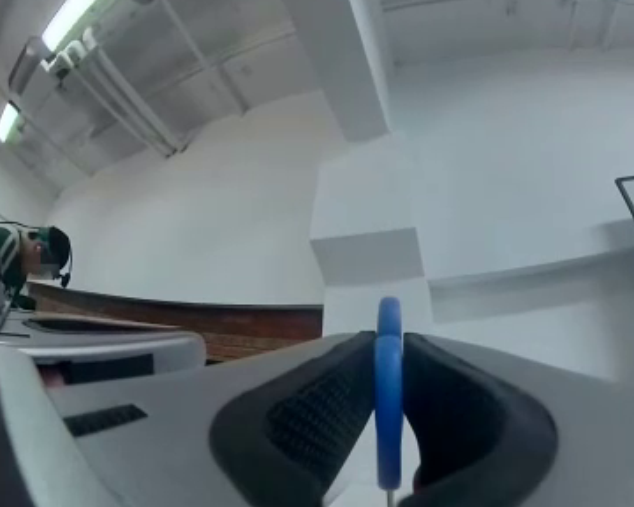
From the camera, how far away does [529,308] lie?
847 mm

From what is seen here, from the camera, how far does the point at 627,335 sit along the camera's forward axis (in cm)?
59.8

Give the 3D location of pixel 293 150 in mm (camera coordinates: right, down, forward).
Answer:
(-173, -650, 1663)

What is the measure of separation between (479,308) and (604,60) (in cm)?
203.3

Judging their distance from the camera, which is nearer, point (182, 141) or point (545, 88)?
point (545, 88)

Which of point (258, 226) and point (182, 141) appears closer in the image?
point (258, 226)

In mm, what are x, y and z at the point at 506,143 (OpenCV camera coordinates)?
(904, -520, 994)

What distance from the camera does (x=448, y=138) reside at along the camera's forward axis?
3.793 feet

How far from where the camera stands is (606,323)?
66.2 cm

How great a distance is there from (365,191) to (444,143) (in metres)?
0.559

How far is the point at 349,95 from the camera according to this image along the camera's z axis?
955mm

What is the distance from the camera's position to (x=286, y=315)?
1.351 meters

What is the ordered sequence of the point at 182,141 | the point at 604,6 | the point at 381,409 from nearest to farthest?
the point at 381,409 → the point at 604,6 → the point at 182,141

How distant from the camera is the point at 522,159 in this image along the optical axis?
36.60 inches

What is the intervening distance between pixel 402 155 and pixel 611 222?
3.104ft

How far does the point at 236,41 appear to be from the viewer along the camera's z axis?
5.956ft

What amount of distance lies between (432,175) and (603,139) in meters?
0.951

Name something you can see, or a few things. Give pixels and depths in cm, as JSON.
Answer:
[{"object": "blue handle", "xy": [390, 404], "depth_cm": 9.8}]
